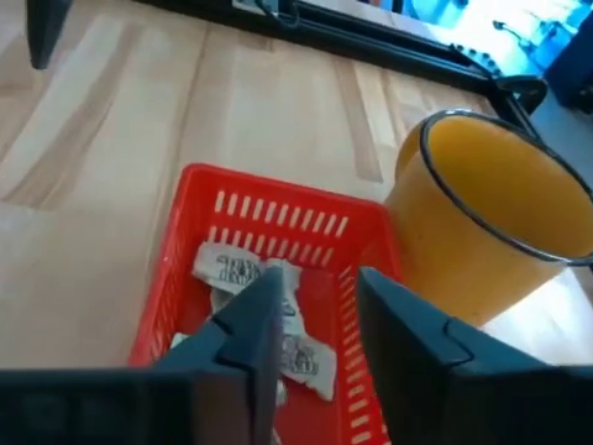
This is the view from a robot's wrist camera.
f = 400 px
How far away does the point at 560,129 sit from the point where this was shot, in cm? Approximately 255.2 centimeters.
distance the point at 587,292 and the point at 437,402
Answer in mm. Estimated: 334 millimeters.
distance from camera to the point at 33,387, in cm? 3.5 centimeters from the camera.
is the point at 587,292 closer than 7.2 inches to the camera nope
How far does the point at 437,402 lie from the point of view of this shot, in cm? It's roughly 6.3 centimeters from the lens.
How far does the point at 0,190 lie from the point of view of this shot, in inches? It's about 8.8 inches away.
